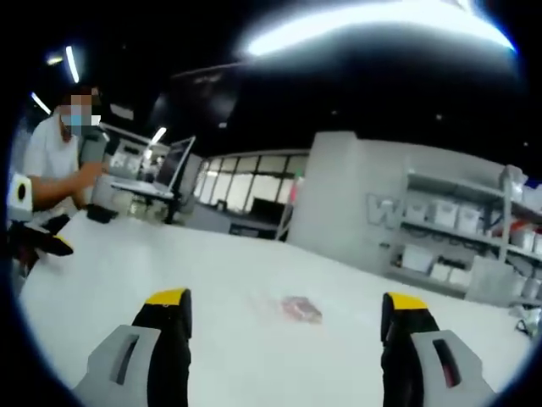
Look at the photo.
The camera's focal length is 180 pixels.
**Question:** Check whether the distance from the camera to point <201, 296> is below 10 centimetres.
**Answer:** no

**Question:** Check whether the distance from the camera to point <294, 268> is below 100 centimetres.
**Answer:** yes

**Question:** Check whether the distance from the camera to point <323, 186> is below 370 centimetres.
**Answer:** yes

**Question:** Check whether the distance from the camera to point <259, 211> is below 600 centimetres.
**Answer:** yes

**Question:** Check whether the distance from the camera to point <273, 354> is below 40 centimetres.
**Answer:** yes

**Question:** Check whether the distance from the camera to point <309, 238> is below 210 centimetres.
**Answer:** no

